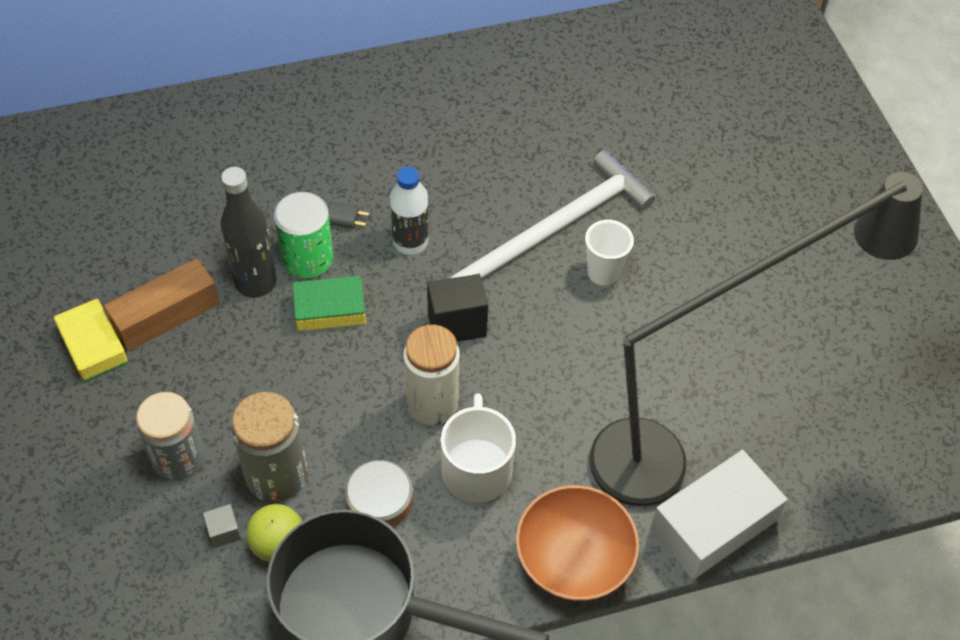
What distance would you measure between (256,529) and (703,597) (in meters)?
1.248

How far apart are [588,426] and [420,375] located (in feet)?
0.842

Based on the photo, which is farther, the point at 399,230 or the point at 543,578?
the point at 399,230

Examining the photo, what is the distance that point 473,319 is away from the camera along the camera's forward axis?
1762 mm

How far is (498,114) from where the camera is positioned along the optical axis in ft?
6.678

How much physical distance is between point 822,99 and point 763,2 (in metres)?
0.228

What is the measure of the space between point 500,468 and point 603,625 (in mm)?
1027

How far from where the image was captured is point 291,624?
157.1 cm

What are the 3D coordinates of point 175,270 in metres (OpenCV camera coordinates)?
(-0.419, -0.068, 1.792)

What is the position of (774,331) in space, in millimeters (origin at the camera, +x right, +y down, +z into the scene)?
(413, 16, 1824)

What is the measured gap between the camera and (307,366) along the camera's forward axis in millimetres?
1775

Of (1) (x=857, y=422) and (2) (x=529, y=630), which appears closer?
(2) (x=529, y=630)

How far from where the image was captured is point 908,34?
343.5 centimetres

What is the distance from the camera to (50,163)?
77.17 inches

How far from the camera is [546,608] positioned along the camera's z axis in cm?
159.3

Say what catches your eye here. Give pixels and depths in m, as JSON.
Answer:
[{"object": "jar", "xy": [269, 446], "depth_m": 1.541}, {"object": "bottle", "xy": [246, 238], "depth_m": 1.720}]

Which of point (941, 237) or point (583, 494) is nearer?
point (583, 494)

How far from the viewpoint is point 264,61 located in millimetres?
2068
